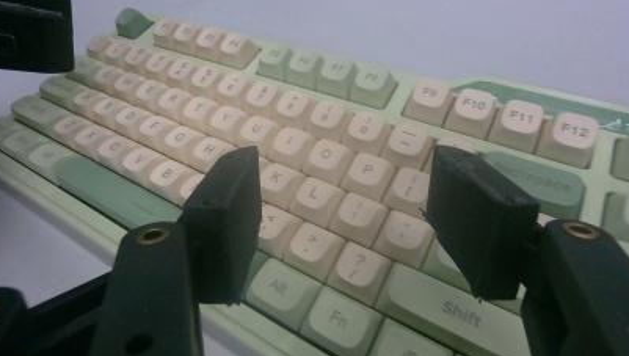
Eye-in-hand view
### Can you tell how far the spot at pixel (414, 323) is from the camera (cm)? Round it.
approximately 11 cm

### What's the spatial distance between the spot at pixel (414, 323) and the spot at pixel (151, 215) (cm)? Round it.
approximately 11 cm

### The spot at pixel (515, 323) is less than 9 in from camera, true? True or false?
true

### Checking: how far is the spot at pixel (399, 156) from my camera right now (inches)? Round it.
approximately 5 in

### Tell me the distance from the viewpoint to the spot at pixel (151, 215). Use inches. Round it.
approximately 6 in

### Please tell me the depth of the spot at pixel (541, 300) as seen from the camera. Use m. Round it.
approximately 0.07 m

